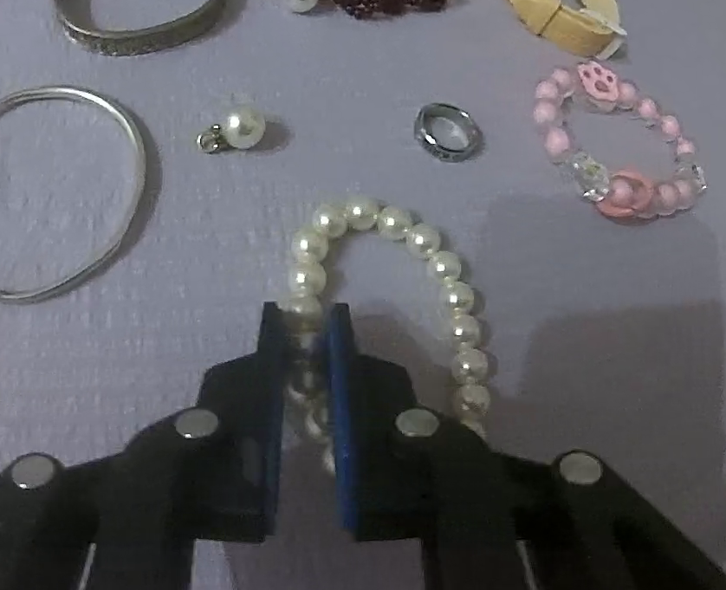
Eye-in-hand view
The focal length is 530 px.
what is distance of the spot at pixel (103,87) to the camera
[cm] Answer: approx. 14.7 centimeters
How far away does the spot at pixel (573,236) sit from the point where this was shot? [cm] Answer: approx. 17.0 centimeters
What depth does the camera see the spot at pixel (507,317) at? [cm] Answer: approx. 15.1 centimeters
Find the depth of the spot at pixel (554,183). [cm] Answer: approx. 17.8 centimeters
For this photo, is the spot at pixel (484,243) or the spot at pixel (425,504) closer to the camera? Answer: the spot at pixel (425,504)
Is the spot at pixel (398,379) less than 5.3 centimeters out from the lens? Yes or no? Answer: no
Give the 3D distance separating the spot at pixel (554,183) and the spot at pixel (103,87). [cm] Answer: approx. 15.7 centimeters
